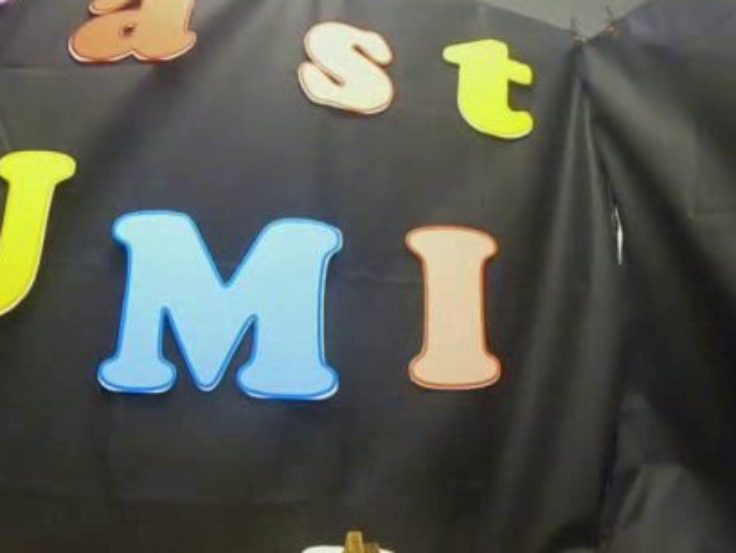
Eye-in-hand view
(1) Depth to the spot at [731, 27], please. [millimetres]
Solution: 744mm or so.
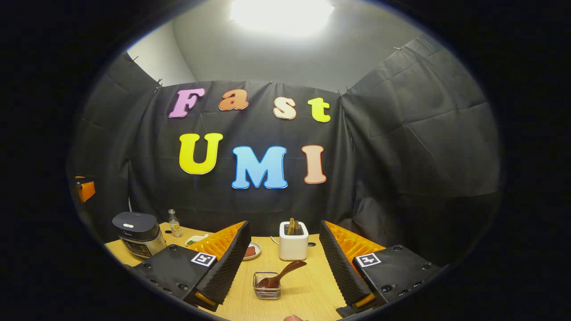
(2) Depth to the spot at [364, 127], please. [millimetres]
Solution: 880mm or so.
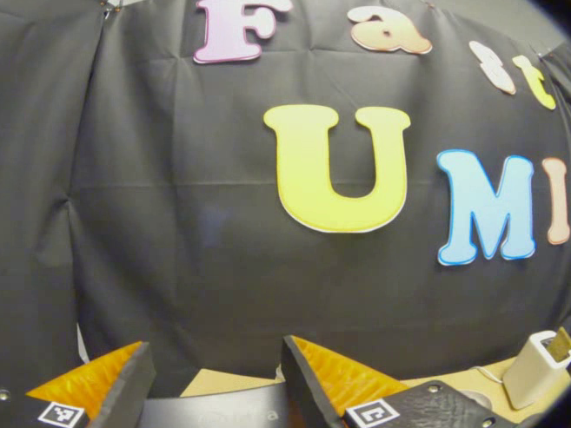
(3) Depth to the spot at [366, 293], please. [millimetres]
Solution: 614mm or so.
